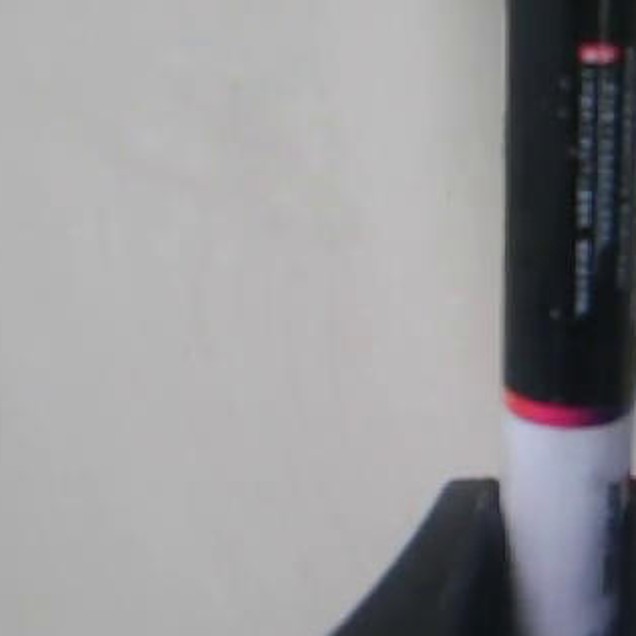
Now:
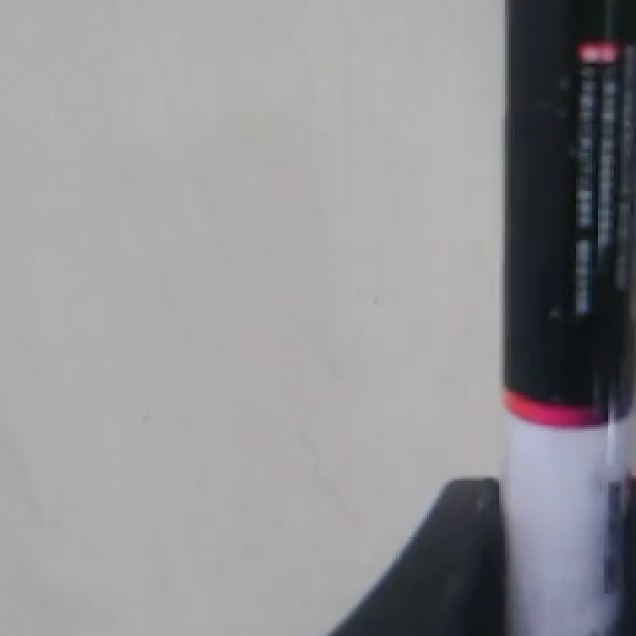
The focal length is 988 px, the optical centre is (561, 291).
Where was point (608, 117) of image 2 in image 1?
moved
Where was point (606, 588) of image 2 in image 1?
moved
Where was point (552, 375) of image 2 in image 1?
moved
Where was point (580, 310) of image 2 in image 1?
moved
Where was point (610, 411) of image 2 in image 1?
moved
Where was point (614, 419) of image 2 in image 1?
moved
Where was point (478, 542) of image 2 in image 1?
on the gripper
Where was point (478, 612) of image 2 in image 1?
on the gripper
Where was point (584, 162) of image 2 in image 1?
moved
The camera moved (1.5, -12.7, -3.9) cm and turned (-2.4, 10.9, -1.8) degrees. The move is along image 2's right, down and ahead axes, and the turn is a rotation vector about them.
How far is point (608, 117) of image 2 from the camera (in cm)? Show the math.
In image 1: it moved, so can't triangulate
Estimated depth ≈ 8.5 cm
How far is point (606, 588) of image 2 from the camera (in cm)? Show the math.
In image 1: it moved, so can't triangulate
Estimated depth ≈ 10.0 cm
